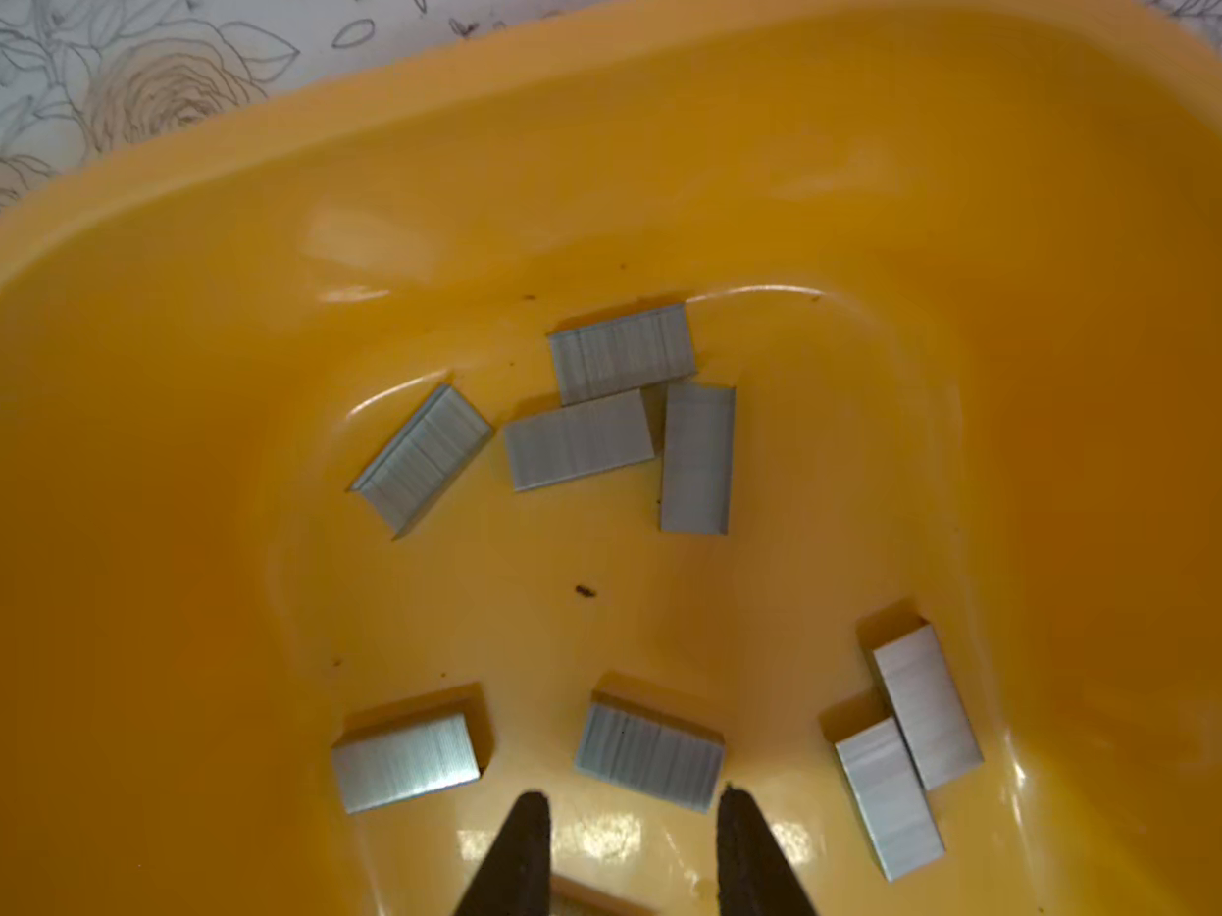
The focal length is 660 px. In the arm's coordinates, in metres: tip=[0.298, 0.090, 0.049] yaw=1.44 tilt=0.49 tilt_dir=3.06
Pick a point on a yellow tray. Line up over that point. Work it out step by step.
Yellow tray: at (209, 597)
Spot straight below the gripper: (629, 745)
Error right in the image ~ -0.072 m
Error up in the image ~ 0.028 m
Image right, in the arm's axes = (cos(yaw), sin(yaw)) = (cos(1.44), sin(1.44)) = (0.130, 0.991)
Image up, in the arm's axes = (-sin(yaw), cos(yaw)) = (-0.991, 0.130)
Move = error right * image right + error up * image up = -0.072 * (0.130, 0.991) + 0.028 * (-0.991, 0.130) = (-0.037, -0.068) m
Goal = tip + move = (0.298, 0.090) + (-0.037, -0.068) = (0.261, 0.022) m
Length of the move = sqrt((-0.037)**2 + (-0.068)**2) = 0.077 m
Lined up to begin with (within 0.02 m)? 0.077 >= 0.02, so no
